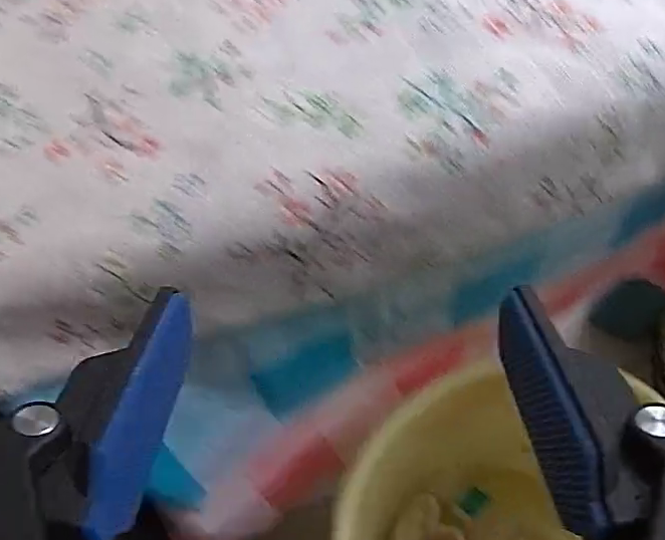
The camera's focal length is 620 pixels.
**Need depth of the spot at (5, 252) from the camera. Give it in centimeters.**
Around 21.9 cm.

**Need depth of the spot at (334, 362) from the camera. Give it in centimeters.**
Around 33.8 cm.

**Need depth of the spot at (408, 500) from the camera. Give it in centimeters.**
Around 47.0 cm.

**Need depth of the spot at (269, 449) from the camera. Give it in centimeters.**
Around 35.2 cm.

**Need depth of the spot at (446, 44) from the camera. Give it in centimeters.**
Around 25.3 cm.

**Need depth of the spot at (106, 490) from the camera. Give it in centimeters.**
Around 7.6 cm.

